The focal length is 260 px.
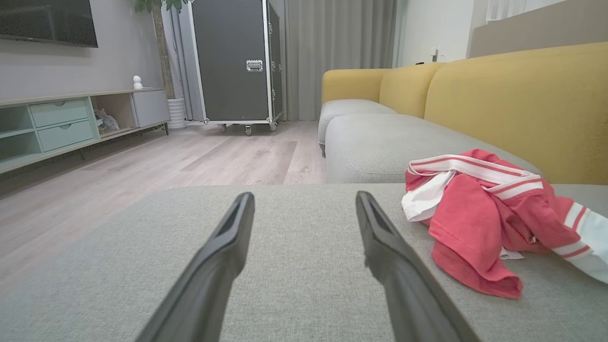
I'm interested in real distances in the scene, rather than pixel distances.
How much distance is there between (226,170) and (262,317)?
61.95 inches

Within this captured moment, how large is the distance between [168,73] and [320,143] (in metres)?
2.24

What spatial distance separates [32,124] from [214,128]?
5.879ft

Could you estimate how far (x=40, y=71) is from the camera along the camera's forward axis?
5.844 ft

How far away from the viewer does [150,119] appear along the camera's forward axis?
2.54m

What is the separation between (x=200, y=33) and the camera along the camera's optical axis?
7.982 ft

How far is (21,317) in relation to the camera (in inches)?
8.56

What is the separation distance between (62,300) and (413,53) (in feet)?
10.31

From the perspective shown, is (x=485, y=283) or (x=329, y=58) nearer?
(x=485, y=283)

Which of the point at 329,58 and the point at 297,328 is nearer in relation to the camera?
the point at 297,328

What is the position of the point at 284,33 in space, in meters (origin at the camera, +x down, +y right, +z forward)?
(-1.804, -0.255, 3.437)

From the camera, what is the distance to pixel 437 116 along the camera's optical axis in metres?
1.45

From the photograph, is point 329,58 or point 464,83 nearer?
point 464,83

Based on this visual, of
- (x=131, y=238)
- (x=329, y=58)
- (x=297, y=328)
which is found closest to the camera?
(x=297, y=328)

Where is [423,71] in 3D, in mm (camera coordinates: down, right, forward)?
(-651, 786, 1709)

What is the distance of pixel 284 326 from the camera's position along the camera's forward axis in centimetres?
20.6

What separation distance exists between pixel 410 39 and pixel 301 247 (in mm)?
3128

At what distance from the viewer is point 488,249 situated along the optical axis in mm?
238

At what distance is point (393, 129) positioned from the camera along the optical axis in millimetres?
1046

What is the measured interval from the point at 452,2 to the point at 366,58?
5.356 feet

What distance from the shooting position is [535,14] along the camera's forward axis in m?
1.15

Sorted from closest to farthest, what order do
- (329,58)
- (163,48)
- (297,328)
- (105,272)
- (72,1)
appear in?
(297,328) < (105,272) < (72,1) < (163,48) < (329,58)

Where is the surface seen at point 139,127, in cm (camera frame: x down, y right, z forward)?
(-40.7, -152.3, 238.4)
